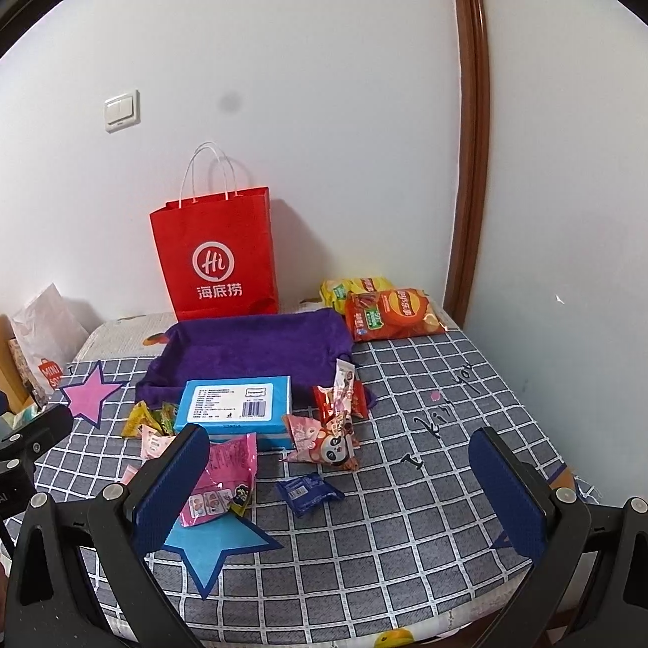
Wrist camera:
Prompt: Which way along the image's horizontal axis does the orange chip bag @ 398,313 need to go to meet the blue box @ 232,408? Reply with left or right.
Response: Left.

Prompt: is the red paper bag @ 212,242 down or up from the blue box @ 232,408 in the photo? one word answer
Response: Up.

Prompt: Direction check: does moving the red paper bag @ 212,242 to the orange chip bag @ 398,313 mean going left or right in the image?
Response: Right.

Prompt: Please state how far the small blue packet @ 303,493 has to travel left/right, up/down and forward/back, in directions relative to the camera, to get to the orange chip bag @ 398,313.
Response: 154 mm to the right / 224 mm up / 272 mm forward.

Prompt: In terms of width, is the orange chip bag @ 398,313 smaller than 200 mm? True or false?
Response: True.

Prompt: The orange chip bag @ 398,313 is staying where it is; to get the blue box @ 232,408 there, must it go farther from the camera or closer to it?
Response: Farther.

